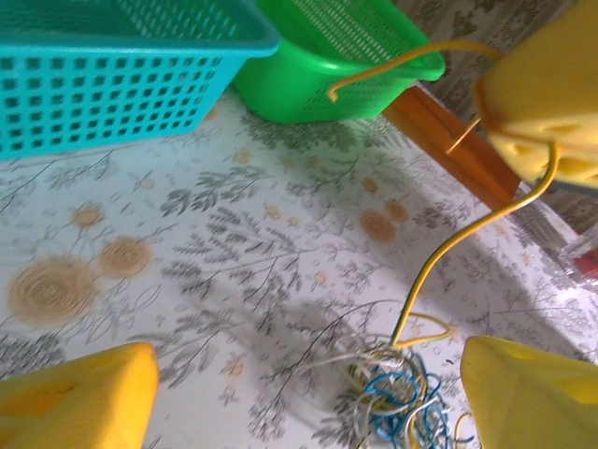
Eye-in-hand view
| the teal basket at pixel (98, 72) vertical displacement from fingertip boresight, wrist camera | 2.4 in up |
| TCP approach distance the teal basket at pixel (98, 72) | 5.8 in |
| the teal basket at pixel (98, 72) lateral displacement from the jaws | 4.5 in to the left |
